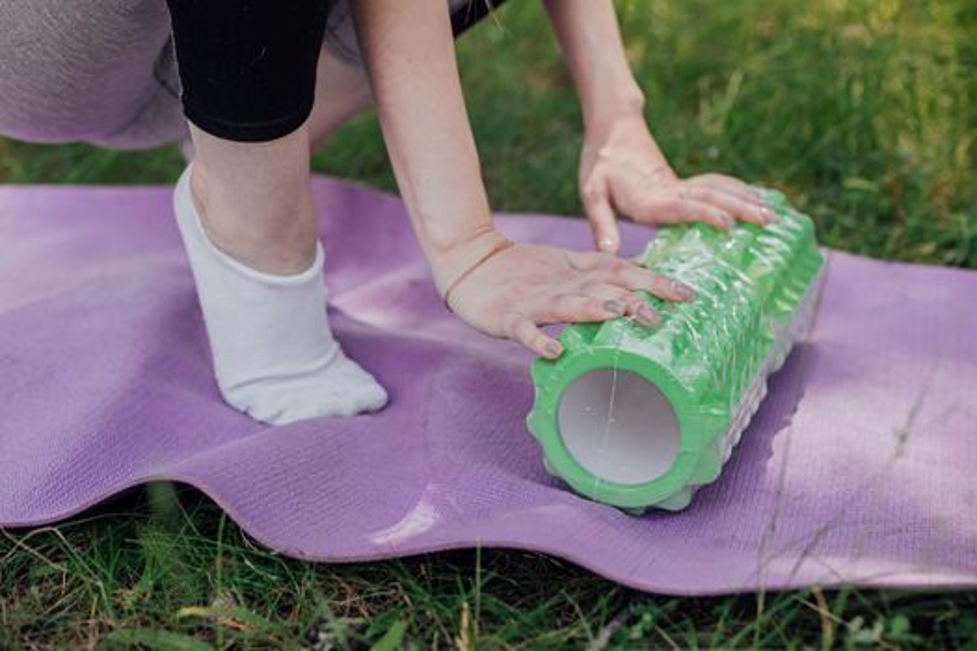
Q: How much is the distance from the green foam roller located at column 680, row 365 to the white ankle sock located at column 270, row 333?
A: About 351 mm
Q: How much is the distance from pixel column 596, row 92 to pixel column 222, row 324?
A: About 408 mm
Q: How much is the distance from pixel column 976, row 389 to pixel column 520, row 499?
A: About 434 mm
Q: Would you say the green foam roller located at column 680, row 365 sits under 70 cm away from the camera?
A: No
